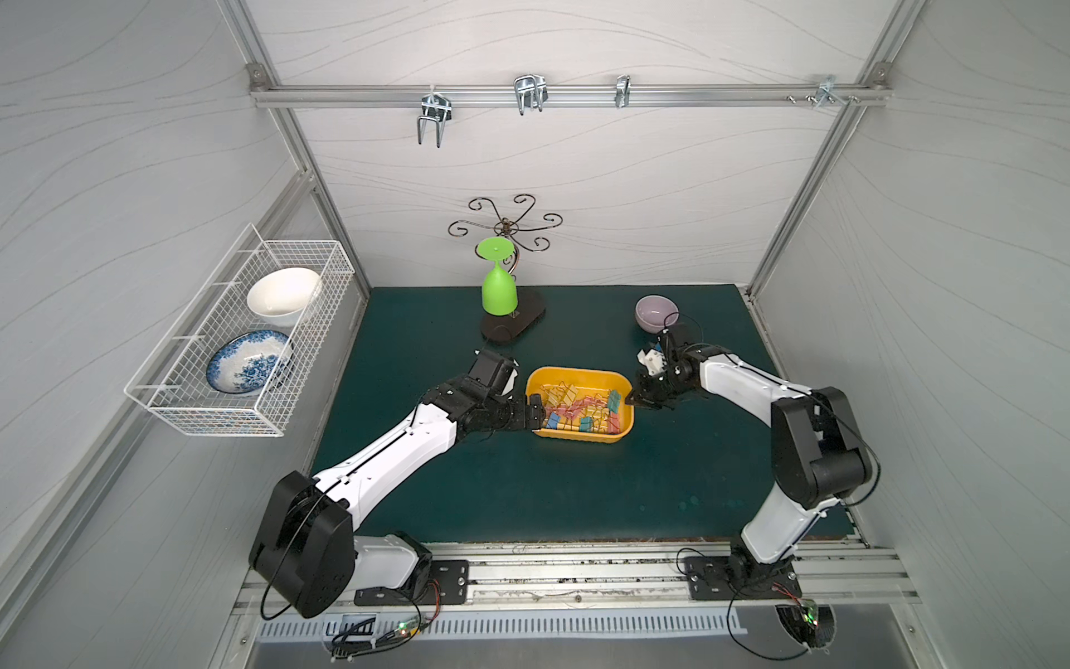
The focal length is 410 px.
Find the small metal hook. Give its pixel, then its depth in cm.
(622, 98), 80.0 cm
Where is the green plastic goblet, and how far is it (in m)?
(500, 287), 0.914 m
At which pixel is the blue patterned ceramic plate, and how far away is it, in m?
(256, 360), 0.666 m
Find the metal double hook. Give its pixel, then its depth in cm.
(436, 108), 80.2 cm
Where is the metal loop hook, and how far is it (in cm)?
(531, 91), 78.3 cm
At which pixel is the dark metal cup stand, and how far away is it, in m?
(531, 308), 1.183 m
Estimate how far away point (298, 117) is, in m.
0.88
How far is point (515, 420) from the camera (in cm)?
74.0
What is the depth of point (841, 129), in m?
0.89
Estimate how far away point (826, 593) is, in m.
0.75
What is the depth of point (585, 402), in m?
0.97
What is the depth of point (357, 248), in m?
1.14
